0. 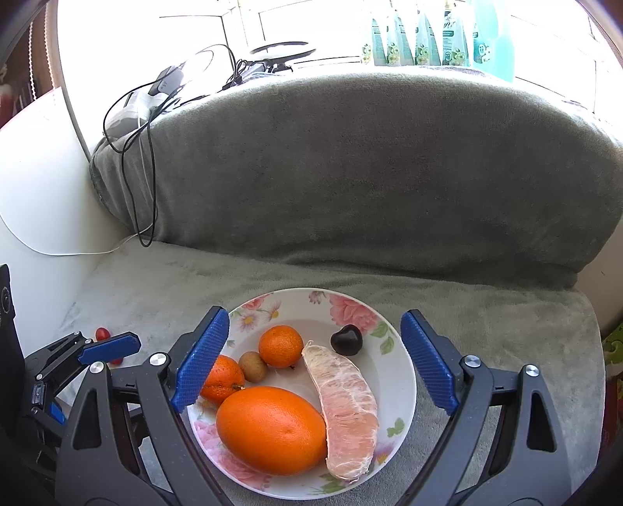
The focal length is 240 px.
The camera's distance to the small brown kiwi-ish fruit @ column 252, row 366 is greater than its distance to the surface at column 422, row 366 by 91 mm.
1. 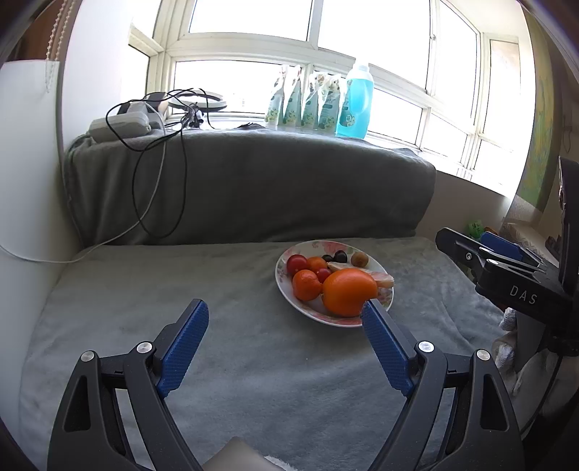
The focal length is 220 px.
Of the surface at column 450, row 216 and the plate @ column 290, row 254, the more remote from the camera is the surface at column 450, row 216.
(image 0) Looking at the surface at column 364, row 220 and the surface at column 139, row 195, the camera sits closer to the surface at column 364, row 220.
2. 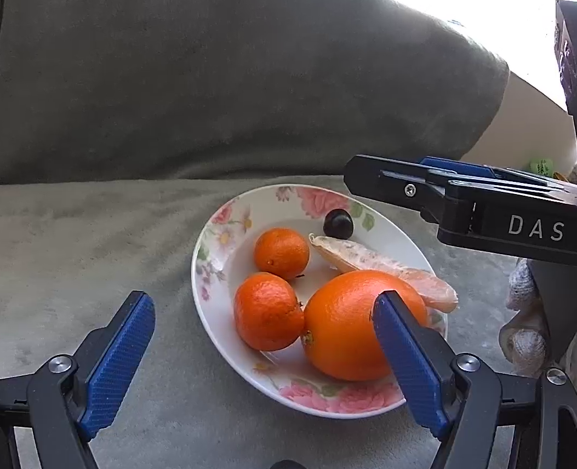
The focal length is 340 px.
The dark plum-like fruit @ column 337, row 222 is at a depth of 251 mm.
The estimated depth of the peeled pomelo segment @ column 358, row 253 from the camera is 239 mm.
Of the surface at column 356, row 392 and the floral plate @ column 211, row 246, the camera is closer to the surface at column 356, row 392.
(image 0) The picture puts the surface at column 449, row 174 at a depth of 169 mm.
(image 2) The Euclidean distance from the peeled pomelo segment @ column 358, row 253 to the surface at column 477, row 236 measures 141 mm.
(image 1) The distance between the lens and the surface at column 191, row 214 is 374 mm.
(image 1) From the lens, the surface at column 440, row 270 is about 401 mm away.
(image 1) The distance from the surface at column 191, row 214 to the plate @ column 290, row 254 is 190 mm.
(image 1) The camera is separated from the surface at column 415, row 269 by 398 mm.
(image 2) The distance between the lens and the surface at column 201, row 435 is 151 mm.
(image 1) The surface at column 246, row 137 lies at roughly 330 mm from the camera.
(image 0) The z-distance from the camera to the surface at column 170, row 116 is 210 mm.
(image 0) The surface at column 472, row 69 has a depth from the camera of 156 mm.
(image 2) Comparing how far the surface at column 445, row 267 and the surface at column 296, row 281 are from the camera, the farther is the surface at column 445, row 267.
